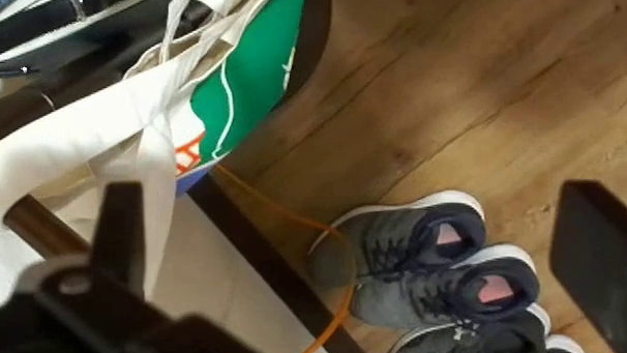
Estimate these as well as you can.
distance from the hook @ [43, 227] to point [537, 46] - 3.4 feet
distance from point [562, 255] to point [302, 155] - 3.8 feet
distance from point [515, 349] to point [500, 229] - 0.6 feet
